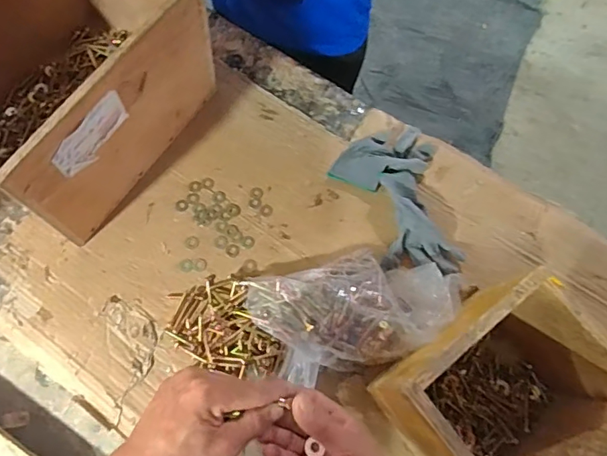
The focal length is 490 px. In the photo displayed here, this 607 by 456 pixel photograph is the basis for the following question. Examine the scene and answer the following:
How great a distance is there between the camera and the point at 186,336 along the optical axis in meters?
0.65

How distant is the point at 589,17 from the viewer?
1.70 metres

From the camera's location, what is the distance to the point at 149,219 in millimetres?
693

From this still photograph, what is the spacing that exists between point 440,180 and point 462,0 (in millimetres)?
1276

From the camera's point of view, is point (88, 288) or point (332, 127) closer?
point (88, 288)

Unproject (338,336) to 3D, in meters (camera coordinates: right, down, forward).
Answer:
(0.042, 0.132, 0.609)

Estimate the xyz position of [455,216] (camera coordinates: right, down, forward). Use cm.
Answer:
(21.8, -1.7, 72.8)

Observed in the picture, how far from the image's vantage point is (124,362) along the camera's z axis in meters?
0.63

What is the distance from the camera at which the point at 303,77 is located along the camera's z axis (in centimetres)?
78.8

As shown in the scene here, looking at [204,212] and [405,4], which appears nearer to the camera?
[204,212]

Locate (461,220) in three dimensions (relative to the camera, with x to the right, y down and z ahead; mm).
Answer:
(227, -11, 727)

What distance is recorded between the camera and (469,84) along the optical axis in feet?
5.29

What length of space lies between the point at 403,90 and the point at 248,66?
909 mm

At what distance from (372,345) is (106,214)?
1.327 ft

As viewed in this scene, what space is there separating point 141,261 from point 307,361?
26.9cm

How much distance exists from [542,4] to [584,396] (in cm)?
156.1

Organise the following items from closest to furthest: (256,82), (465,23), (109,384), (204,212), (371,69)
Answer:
(109,384)
(204,212)
(256,82)
(371,69)
(465,23)

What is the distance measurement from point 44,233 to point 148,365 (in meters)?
0.24

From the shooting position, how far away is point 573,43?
5.458 ft

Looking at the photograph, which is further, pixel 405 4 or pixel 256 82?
pixel 405 4

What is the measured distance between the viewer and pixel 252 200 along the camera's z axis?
71.2 centimetres

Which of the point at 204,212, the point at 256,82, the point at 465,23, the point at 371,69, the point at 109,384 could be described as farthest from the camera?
the point at 465,23

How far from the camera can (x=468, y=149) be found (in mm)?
1602
